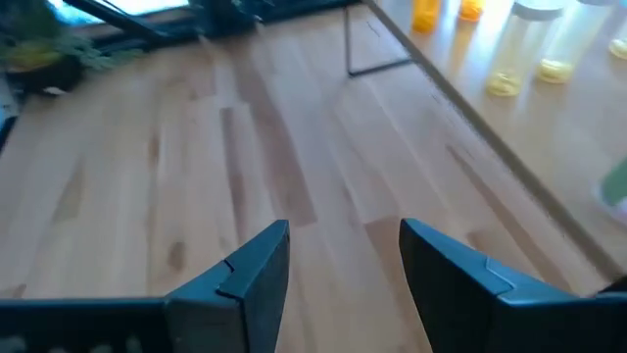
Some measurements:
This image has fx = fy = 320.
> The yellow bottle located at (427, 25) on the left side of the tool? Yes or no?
No.
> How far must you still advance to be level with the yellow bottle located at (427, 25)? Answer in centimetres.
21.1 cm.
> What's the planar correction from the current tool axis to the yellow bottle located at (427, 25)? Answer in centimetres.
8.4 cm right; 8.3 cm up.
